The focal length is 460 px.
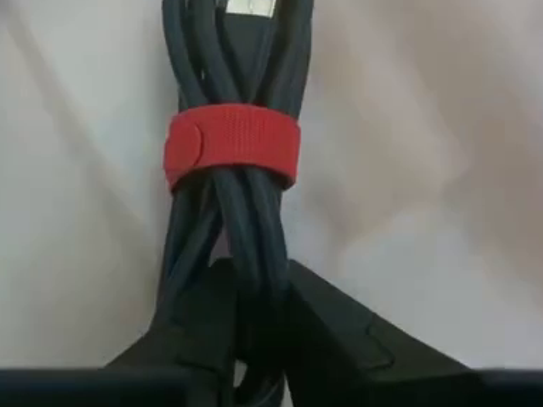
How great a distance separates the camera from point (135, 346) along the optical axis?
0.063m

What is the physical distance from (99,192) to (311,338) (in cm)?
7.2

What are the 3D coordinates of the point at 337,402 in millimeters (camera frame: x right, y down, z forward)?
(9, 29, 69)

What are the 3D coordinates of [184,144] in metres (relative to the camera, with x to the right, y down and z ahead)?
(-0.019, -0.012, 0.096)

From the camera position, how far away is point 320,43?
142mm

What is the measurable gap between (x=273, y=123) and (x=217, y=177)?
17 millimetres

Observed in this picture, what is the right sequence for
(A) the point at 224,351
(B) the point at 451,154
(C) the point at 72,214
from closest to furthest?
(A) the point at 224,351 < (C) the point at 72,214 < (B) the point at 451,154

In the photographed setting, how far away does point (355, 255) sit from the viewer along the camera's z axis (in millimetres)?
134

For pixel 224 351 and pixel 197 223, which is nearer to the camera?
pixel 224 351

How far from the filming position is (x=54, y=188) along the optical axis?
4.63 inches

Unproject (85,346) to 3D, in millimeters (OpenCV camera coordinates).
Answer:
(-48, 37, 114)

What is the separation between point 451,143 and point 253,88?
0.073 metres

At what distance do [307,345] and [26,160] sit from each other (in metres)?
0.088

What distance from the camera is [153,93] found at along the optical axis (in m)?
0.128

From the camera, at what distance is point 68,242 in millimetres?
116

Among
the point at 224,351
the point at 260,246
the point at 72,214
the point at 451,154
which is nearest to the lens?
the point at 224,351

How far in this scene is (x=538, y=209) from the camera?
0.150 metres

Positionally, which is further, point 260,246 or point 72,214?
point 72,214

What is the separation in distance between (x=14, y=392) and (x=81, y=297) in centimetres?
8.8

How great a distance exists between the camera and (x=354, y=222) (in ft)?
0.445

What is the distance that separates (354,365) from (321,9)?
4.51 inches

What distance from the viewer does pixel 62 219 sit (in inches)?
4.60

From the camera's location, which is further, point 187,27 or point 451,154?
point 451,154
